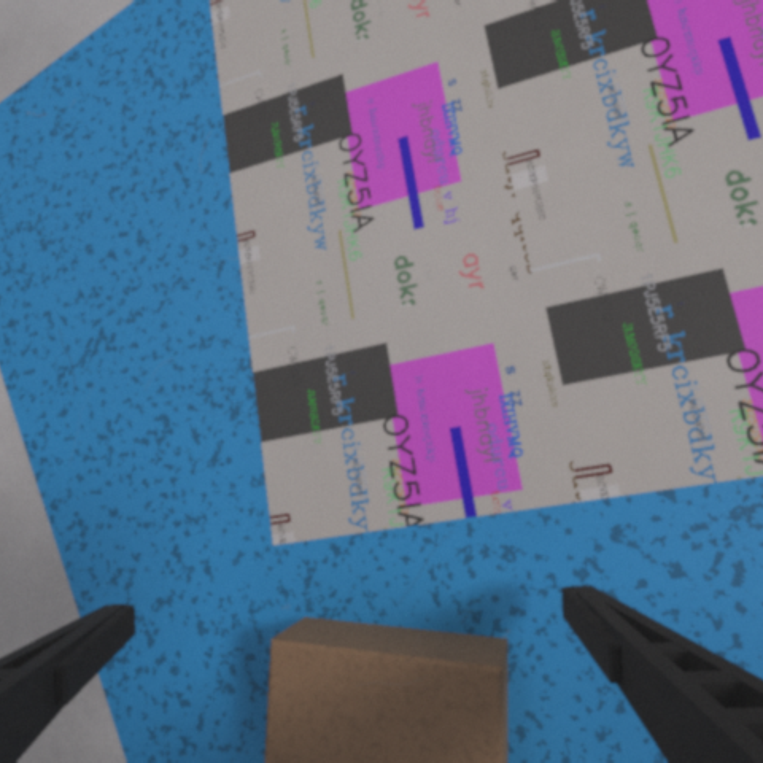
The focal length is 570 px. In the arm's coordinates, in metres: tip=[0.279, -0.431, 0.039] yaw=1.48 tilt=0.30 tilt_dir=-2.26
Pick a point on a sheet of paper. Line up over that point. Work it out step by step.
Sheet of paper: pixel (557, 247)
Spot straight below the gripper: (382, 583)
Gap right in the picture ≈ 0.047 m
Gap up in the picture ≈ 0.080 m
Picture right, in the arm's axes = (cos(yaw), sin(yaw)) = (cos(1.48), sin(1.48)) = (0.091, 0.996)
Picture up, in the arm's axes = (-sin(yaw), cos(yaw)) = (-0.996, 0.091)
Move = gap right × picture right + gap up × picture up = 0.047 × (0.091, 0.996) + 0.080 × (-0.996, 0.091) = (-0.075, 0.054) m
New position = tip + move = (0.279, -0.431) + (-0.075, 0.054) = (0.204, -0.377) m
Distance to move = √((-0.075)² + 0.054²) = 0.092 m
Already lined up (within 0.02 m)? 0.092 ≥ 0.02, so no
